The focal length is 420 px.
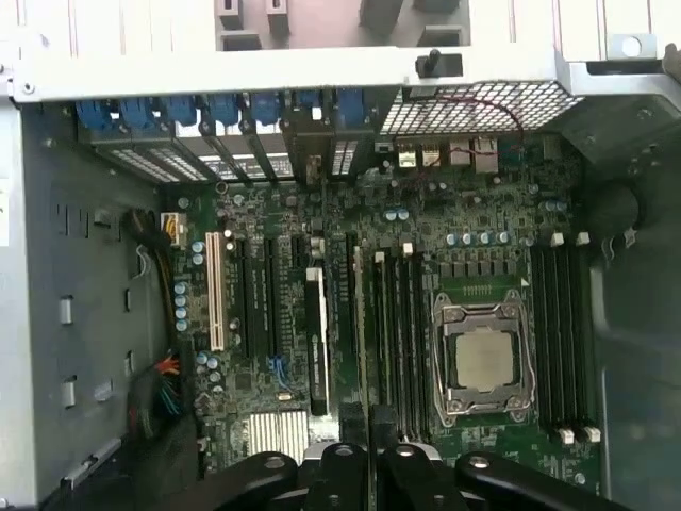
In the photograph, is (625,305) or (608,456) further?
(608,456)

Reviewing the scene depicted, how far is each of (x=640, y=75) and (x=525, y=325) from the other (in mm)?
188

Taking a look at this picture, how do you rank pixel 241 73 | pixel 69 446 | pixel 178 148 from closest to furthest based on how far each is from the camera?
pixel 241 73, pixel 69 446, pixel 178 148

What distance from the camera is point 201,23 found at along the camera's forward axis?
0.338 metres

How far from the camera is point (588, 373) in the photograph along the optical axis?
12.80 inches

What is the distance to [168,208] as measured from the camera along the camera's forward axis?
0.316 metres

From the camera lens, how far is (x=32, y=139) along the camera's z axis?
17.7cm

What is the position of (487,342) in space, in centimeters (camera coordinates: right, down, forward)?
(11.3, 6.1, 31.8)

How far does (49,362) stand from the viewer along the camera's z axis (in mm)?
182

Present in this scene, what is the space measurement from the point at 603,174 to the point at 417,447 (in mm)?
273

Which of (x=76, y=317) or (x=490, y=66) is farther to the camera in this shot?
(x=76, y=317)

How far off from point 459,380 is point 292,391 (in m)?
0.126

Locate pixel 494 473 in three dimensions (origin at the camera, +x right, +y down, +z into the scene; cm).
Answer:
(3.9, 5.3, 10.4)

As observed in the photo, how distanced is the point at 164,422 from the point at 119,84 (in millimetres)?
204

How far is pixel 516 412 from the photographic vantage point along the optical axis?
1.058 feet

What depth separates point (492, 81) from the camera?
0.176 meters

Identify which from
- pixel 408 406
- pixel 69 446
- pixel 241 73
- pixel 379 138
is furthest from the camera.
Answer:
pixel 408 406

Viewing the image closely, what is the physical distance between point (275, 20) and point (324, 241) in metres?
0.190

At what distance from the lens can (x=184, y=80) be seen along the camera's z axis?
0.169 m

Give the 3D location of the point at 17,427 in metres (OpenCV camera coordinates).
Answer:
(-0.130, 0.067, 0.169)

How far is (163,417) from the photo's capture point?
274 mm

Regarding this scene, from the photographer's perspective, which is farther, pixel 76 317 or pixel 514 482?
pixel 76 317

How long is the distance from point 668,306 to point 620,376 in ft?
0.236
